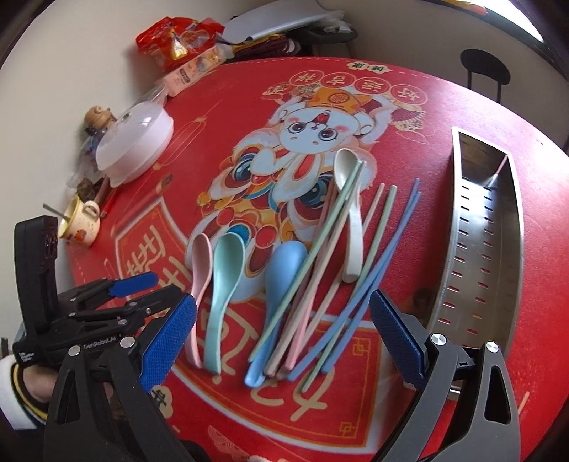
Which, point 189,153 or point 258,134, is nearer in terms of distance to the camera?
point 258,134

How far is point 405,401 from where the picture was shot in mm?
129

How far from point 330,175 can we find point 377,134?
0.103 metres

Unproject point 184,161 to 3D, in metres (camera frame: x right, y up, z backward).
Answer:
(-0.174, 0.135, -0.357)

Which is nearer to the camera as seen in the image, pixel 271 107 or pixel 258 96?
pixel 271 107

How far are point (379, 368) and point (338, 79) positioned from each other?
48.2cm

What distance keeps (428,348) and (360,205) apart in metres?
0.180

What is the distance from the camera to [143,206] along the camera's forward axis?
13.45 inches

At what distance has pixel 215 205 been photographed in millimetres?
284

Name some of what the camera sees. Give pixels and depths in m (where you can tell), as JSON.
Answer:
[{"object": "tray", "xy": [491, 249]}, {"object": "white lidded dish", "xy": [135, 146], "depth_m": 0.330}, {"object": "mug", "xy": [80, 224]}, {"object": "cream spoon", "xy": [350, 220], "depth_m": 0.197}, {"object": "blue spoon", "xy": [281, 281], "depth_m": 0.196}, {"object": "chopsticks", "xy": [326, 252], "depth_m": 0.192}]

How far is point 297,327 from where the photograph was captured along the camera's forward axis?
17.8cm

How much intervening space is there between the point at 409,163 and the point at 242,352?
286 mm

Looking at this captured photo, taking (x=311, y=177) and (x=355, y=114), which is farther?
(x=355, y=114)

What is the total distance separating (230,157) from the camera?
0.320m

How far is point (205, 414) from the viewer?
16.8cm

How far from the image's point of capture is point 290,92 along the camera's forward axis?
367 millimetres

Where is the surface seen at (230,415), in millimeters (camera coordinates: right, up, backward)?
(-50, -182, -163)

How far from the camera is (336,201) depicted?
0.205 meters
